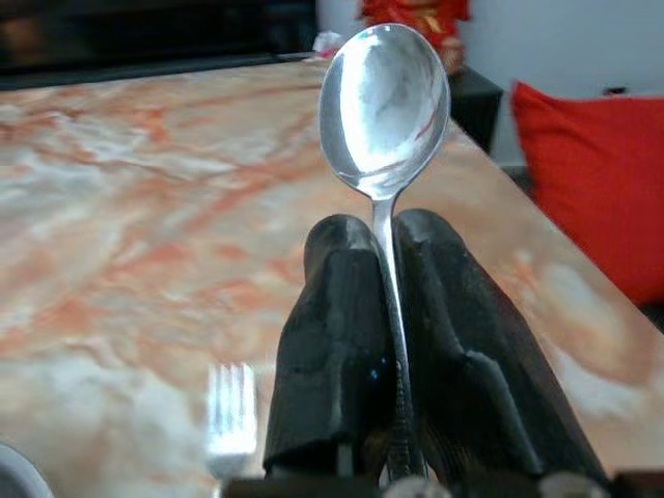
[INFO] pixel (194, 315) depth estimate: 11.0 inches.
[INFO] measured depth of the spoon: 4.6 inches.
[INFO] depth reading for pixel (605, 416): 8.4 inches.
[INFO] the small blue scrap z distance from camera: Can't see any small blue scrap.
